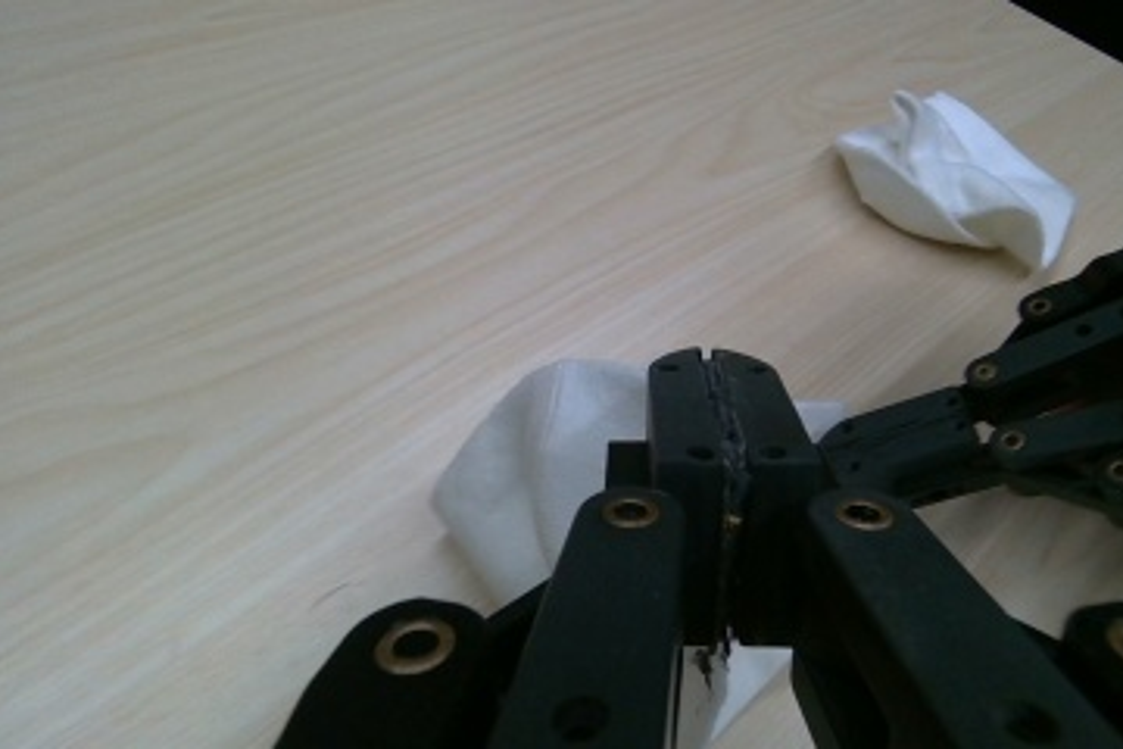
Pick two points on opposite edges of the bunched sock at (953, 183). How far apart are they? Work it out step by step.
Physical size ≈ 8.9 cm
Edges: (877, 126), (1056, 261)
Size in the image = √((1056 − 877)² + (261 − 126)²) = 224 px
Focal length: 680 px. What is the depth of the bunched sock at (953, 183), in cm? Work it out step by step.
Depth = focal length × physical size ÷ size in the image = 680 × 8.9 ÷ 224 = 27.0 cm
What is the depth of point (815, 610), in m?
0.074
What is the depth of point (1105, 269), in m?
0.167
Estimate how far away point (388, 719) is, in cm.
5.2
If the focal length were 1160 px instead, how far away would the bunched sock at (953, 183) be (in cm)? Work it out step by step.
Depth = focal length × physical size ÷ size in the image = 1160 × 8.9 ÷ 224 = 46.1 cm
